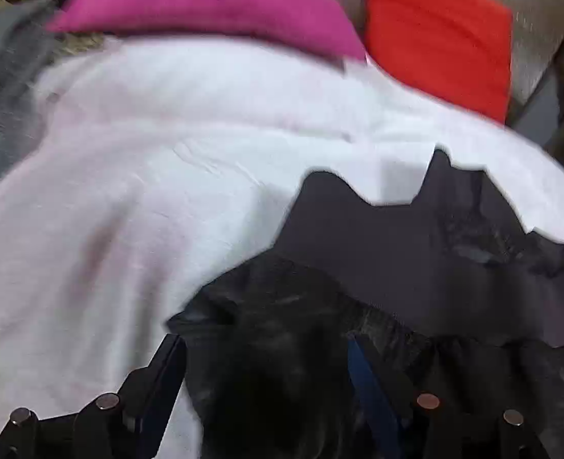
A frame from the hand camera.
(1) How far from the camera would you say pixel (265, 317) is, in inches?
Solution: 6.1in
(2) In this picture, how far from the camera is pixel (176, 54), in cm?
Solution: 30.6cm
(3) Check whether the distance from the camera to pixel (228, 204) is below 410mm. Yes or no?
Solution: yes
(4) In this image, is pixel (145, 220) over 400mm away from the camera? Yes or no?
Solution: no
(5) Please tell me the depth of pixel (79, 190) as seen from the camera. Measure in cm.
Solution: 24.6cm
